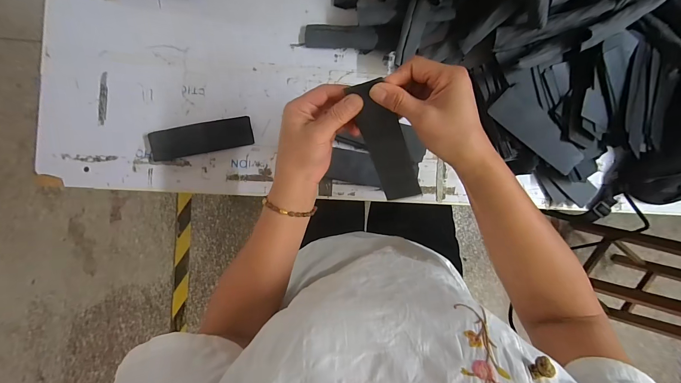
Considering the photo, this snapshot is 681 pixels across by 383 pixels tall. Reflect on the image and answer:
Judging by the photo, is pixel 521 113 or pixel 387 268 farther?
pixel 521 113

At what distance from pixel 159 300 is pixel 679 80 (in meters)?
1.595

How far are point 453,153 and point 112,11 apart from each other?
1.791 feet

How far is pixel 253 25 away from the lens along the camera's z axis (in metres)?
0.476

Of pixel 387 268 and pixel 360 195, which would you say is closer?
pixel 387 268

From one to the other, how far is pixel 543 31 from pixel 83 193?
149.1 centimetres

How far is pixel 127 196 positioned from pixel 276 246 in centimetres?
114.1

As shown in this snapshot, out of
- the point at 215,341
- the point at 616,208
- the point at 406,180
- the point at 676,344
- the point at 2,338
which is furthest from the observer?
the point at 676,344

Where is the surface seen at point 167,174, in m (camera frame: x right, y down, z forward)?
(-0.268, -0.026, 0.462)

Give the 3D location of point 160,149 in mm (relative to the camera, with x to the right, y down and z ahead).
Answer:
(-276, -64, 458)

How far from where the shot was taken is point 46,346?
115.9cm

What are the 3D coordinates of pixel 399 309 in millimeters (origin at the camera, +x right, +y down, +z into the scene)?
(50, 99, 252)

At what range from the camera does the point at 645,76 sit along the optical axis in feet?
1.538

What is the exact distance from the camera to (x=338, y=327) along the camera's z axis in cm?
23.7

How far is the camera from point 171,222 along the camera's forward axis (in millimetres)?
1210

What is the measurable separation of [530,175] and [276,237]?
0.436 m

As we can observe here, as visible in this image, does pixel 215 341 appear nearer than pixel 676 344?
Yes

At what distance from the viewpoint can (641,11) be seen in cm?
41.5

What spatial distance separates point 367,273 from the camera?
0.321 meters

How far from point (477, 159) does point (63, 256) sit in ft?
5.151

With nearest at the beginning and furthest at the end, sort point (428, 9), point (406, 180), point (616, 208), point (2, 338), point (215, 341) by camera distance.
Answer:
1. point (215, 341)
2. point (406, 180)
3. point (428, 9)
4. point (616, 208)
5. point (2, 338)

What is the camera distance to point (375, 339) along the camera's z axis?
0.230 metres

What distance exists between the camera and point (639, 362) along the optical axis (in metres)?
1.392
